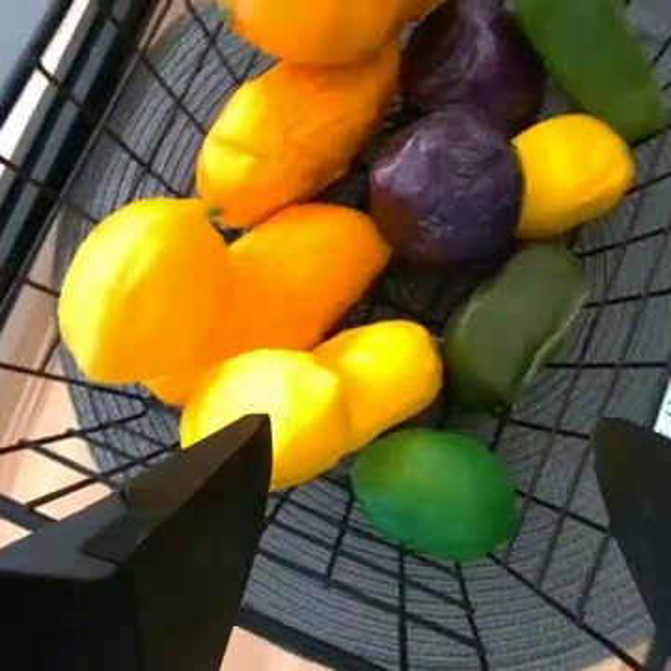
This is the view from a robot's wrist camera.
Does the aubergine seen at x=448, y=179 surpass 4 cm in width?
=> yes
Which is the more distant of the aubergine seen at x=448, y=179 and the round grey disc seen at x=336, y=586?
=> The round grey disc, it's more distant.
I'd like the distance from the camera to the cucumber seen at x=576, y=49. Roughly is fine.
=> 24 cm from the camera.
